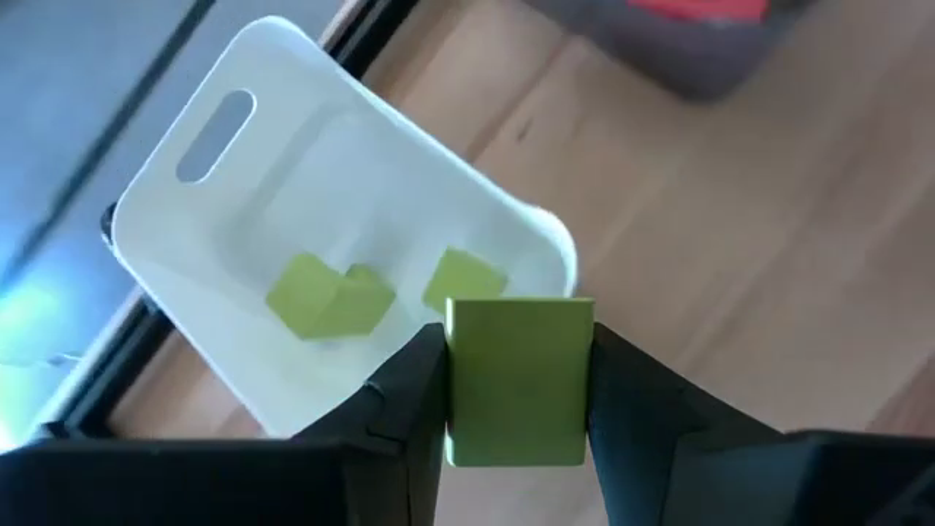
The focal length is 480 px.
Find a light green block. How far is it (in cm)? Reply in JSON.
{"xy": [517, 338], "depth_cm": 9.3}
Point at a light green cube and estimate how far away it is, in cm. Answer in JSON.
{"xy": [329, 306], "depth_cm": 21.0}
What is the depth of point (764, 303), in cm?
22.2
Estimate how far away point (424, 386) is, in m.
0.075
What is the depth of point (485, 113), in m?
0.270
